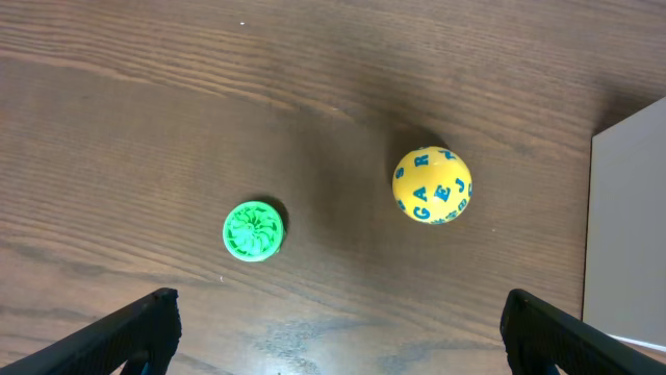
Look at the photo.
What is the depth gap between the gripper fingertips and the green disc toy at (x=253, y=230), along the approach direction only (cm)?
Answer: approximately 17.3 cm
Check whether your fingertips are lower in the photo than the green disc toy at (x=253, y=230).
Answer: yep
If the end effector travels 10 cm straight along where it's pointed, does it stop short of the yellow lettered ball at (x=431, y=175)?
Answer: yep
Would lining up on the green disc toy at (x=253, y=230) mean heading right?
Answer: nope
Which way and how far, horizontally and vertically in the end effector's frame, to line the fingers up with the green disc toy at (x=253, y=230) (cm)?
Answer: left: 7.0 cm, then down: 8.8 cm
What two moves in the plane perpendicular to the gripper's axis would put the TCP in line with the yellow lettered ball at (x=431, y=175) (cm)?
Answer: right: 7.4 cm, then down: 3.4 cm
